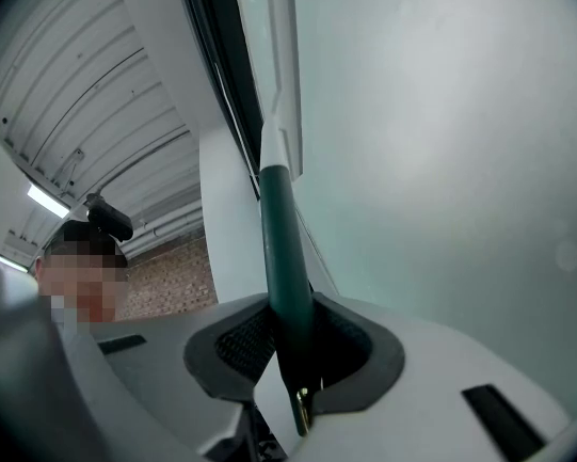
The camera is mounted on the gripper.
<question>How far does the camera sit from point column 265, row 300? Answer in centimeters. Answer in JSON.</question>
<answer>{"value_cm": 9.3}</answer>
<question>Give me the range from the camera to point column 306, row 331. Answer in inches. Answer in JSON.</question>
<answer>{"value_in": 3.2}</answer>
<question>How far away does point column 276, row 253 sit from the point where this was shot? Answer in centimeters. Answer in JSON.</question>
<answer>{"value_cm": 9.5}</answer>
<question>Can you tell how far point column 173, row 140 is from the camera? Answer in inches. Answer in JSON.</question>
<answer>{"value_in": 47.2}</answer>
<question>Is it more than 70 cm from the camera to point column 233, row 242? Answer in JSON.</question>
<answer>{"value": false}</answer>
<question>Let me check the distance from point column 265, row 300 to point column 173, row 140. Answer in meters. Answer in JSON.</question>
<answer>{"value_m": 1.760}</answer>
